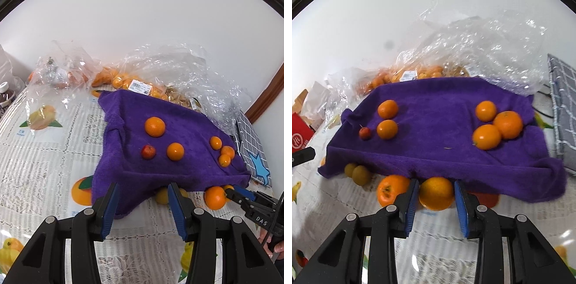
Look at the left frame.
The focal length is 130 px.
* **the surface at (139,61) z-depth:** 352 mm
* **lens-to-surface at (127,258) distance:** 111 mm
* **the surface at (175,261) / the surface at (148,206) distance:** 92 mm
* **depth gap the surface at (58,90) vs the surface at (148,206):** 54 mm
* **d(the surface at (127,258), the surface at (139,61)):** 447 mm
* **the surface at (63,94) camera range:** 235 mm
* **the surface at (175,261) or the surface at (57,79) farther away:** the surface at (57,79)
